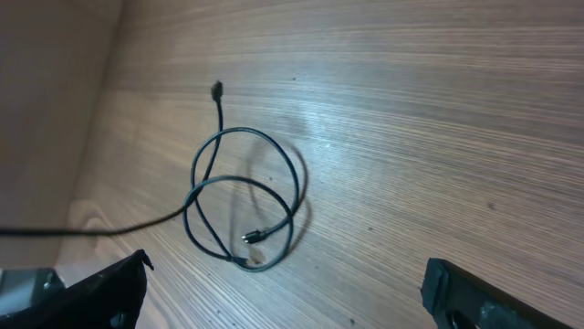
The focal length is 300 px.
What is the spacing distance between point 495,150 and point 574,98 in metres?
0.064

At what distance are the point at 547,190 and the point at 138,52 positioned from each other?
0.761 metres

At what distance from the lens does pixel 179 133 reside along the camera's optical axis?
1.751ft

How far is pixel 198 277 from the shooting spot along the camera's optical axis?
452 millimetres

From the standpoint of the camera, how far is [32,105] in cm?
68.3

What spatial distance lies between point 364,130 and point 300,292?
0.201 meters

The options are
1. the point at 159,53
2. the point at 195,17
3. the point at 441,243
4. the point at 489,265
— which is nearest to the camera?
the point at 489,265

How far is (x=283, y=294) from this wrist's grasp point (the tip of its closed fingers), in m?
0.292

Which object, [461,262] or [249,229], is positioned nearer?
[461,262]

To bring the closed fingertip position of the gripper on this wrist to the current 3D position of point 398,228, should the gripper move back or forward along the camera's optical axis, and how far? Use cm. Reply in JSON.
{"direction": "forward", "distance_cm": 19.7}

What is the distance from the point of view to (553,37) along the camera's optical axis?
24.1 cm

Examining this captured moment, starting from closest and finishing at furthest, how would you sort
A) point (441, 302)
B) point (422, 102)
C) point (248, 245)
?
1. point (441, 302)
2. point (422, 102)
3. point (248, 245)

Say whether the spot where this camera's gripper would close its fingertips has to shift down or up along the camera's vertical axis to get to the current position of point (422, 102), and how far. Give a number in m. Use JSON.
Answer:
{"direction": "up", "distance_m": 0.096}

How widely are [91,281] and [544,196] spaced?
0.296m

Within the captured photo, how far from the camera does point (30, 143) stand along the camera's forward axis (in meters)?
0.697

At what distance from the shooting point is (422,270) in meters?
0.274

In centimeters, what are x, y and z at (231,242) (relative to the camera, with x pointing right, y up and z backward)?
(-8.2, -11.2, -42.2)

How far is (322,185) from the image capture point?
1.142 feet

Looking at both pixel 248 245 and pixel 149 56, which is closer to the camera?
pixel 248 245

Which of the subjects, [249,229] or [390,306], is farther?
[249,229]

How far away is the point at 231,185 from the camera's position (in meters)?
0.438

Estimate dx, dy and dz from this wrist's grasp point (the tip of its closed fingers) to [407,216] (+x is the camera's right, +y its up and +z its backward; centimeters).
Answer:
(11.6, -1.6, -19.3)

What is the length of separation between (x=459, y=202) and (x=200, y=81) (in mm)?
438

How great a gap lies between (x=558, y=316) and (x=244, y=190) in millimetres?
341

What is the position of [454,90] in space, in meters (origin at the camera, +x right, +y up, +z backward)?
(0.157, 0.069, -0.279)

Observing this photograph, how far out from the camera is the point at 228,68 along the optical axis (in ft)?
1.571

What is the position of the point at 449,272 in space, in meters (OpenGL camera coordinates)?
(0.045, -0.031, -0.083)
